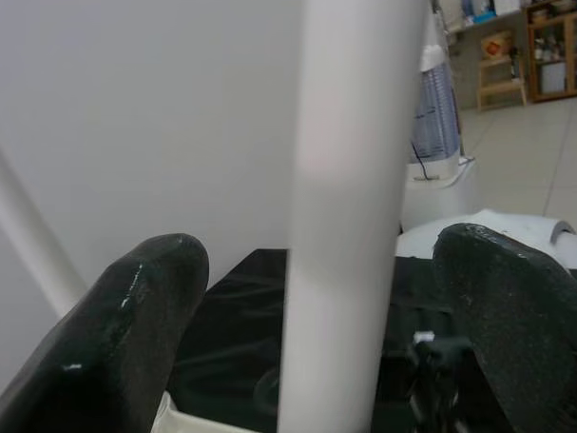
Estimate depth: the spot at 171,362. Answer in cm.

From the viewpoint of this photo, the spot at 171,362 is 8.6 centimetres away.

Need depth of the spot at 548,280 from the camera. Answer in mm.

From the viewpoint of this photo, the spot at 548,280 is 66 millimetres away.

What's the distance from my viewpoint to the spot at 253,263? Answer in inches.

In this image, the depth of the spot at 253,263 is roughly 28.5 inches.

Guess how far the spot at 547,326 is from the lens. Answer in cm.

The spot at 547,326 appears at a camera distance of 6.3 centimetres.

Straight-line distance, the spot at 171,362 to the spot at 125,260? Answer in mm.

The distance separating the spot at 171,362 and the spot at 125,260 is roughly 28 millimetres.

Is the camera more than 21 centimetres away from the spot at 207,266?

No

